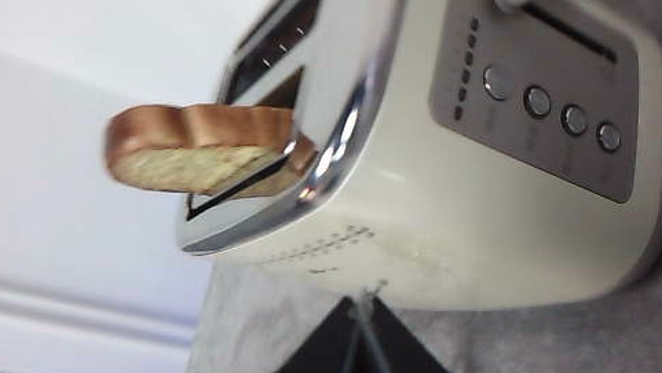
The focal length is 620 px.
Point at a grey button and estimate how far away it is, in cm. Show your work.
Location: (496, 79)
Endpoints: (489, 66), (505, 98)
Span in pixels = √((505 − 489)² + (98 − 66)²) = 36 px
Actual span ≈ 1.4 cm
Distance = focal length × actual span / span in pixels = 620 × 1.4 / 36 = 24.1 cm
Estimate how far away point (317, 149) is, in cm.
23.1
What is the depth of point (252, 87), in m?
0.35
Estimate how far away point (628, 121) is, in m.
0.28
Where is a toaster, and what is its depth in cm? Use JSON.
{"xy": [487, 169], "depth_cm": 23.8}
